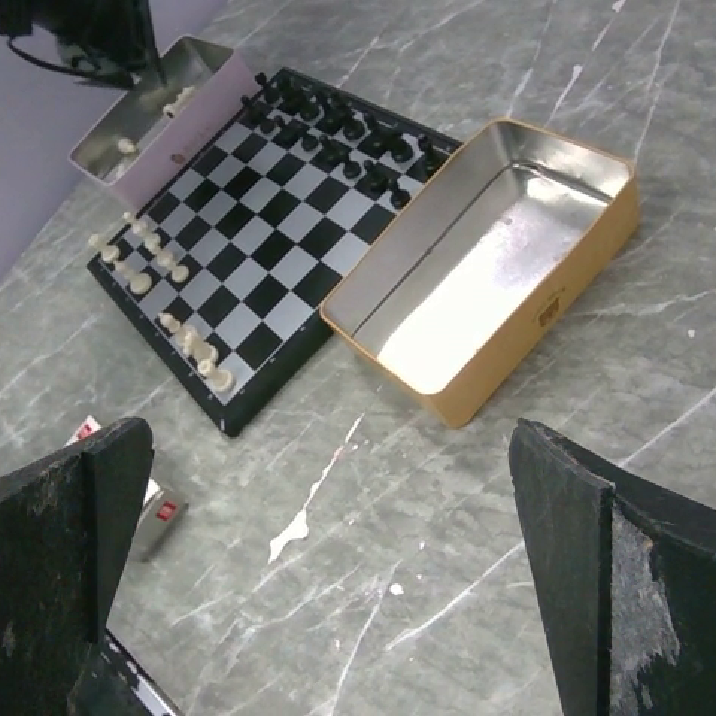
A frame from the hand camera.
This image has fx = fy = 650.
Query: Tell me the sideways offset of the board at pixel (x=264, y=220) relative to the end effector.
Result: It comes to 7.1 cm to the left.
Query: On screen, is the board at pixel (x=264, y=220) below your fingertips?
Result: No.
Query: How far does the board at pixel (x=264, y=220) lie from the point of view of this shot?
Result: The camera is 55.1 cm from the board at pixel (x=264, y=220).
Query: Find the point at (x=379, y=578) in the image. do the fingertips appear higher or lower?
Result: In the image, the fingertips appear higher than the point at (x=379, y=578).
